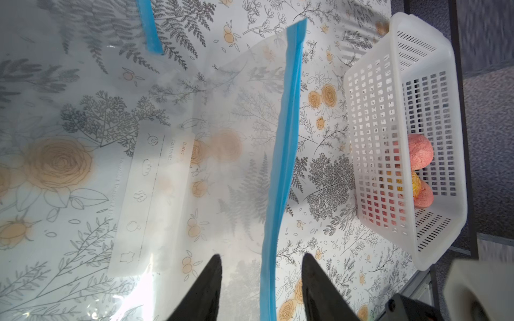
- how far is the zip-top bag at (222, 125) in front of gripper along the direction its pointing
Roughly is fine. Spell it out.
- fifteen centimetres
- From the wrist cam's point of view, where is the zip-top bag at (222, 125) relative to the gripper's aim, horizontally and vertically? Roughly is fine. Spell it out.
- four centimetres to the left, two centimetres up
